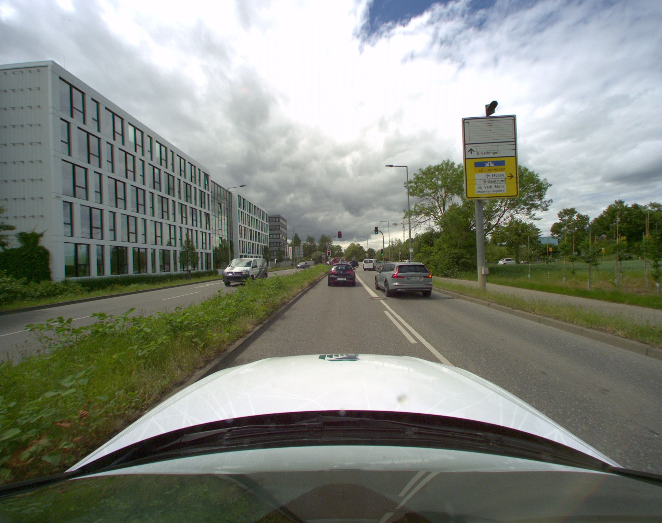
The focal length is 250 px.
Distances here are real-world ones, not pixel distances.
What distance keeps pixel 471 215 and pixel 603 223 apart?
38.8 metres

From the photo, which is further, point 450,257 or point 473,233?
point 473,233

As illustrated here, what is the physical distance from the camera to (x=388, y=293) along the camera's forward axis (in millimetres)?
10224

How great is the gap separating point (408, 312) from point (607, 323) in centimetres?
401

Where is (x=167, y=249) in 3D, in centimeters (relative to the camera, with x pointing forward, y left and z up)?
(3358, 2280, 137)

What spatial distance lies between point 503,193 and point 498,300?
5372 millimetres

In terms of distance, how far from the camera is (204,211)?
43.2m

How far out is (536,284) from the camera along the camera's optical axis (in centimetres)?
1567

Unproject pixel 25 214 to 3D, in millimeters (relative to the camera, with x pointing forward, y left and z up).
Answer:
(20550, 25749, 3742)

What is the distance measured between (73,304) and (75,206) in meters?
17.9

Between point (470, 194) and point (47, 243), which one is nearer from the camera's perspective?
point (470, 194)

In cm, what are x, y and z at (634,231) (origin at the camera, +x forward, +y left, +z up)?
(4414, -5331, 504)

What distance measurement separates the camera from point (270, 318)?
6.26 m

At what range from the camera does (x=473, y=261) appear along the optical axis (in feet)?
83.7

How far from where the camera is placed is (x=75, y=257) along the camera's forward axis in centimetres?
2197

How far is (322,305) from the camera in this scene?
28.5 ft

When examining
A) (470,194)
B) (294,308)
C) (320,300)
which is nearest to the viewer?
(294,308)

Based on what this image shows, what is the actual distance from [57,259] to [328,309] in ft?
85.6

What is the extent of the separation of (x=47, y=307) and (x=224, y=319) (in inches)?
393

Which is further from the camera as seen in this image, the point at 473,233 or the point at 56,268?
the point at 473,233

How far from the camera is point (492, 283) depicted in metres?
19.3

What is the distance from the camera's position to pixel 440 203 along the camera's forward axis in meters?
28.1

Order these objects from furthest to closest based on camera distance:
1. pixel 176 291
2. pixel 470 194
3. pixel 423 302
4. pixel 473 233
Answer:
pixel 473 233 > pixel 176 291 > pixel 470 194 > pixel 423 302
